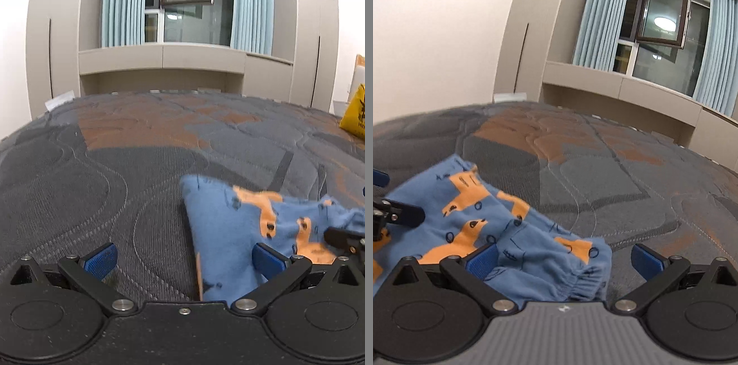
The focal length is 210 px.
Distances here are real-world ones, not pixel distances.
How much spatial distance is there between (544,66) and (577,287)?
192.2 centimetres

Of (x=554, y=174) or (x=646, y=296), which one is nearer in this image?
(x=646, y=296)

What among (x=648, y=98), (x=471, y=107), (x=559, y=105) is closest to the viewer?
(x=471, y=107)

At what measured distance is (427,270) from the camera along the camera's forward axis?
0.075m

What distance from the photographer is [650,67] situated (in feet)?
6.394

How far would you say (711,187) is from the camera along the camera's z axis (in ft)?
1.701

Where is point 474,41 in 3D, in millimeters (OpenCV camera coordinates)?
(-753, -1295, 1470)

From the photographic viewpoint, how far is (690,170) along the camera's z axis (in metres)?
0.621

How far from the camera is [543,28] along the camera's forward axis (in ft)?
5.033

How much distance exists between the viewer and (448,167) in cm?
20.9

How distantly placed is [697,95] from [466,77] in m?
2.192

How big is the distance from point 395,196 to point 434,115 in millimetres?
602

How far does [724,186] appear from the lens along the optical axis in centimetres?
57.6

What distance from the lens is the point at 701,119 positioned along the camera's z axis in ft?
4.232

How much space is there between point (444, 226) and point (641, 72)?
2.476 meters

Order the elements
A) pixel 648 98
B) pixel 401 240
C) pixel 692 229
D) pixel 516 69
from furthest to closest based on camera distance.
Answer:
pixel 516 69 → pixel 648 98 → pixel 692 229 → pixel 401 240

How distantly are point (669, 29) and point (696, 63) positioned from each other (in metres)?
0.523

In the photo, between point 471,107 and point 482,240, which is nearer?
point 482,240

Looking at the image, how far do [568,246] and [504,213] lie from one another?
0.066 m

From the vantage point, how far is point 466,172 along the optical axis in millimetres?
215

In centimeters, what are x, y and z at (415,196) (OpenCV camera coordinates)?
(-13.7, 1.2, 16.9)

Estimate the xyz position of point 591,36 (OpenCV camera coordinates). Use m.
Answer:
(0.350, -1.559, 1.781)

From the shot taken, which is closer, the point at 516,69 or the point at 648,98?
the point at 648,98
